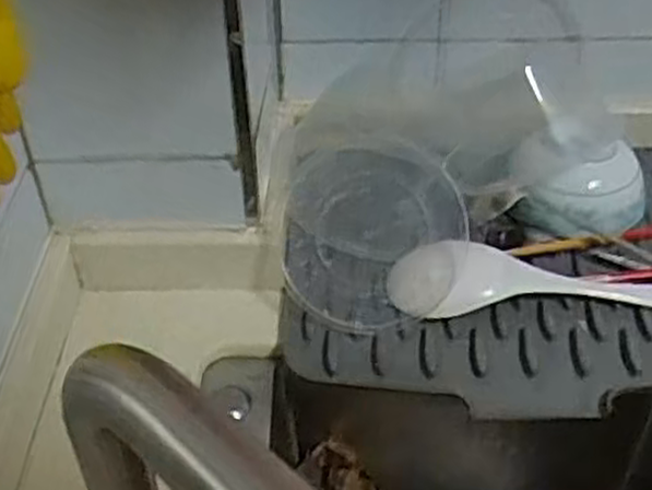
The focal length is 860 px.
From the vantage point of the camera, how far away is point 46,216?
2.157 feet

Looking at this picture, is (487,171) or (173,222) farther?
(487,171)

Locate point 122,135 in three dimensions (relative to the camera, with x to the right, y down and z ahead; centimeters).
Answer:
(-14.9, -8.1, 63.0)

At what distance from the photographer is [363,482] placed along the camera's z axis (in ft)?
2.293

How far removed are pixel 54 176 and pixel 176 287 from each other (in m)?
0.131

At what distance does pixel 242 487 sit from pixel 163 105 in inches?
17.74

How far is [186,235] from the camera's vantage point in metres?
0.671

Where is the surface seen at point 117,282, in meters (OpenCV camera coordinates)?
(-0.168, 0.030, 0.692)

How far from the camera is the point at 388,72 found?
77.3 centimetres

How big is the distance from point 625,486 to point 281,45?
48.1 centimetres

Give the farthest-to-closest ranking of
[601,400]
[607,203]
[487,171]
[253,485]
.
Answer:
[487,171] > [607,203] > [601,400] > [253,485]

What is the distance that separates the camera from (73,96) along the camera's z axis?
60.8 cm

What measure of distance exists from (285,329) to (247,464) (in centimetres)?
45.0

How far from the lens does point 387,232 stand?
2.209ft

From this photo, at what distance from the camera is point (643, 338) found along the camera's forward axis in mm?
654

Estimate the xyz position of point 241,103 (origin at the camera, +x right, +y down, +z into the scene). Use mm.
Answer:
(-60, -101, 614)

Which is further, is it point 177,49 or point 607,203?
point 607,203

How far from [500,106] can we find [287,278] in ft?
0.828

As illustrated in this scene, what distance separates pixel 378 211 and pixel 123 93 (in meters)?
0.208

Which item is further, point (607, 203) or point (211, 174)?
point (607, 203)

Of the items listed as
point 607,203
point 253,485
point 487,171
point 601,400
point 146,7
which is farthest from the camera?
point 487,171

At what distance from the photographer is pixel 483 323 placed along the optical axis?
2.142 ft

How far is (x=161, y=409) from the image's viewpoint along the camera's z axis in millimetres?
220
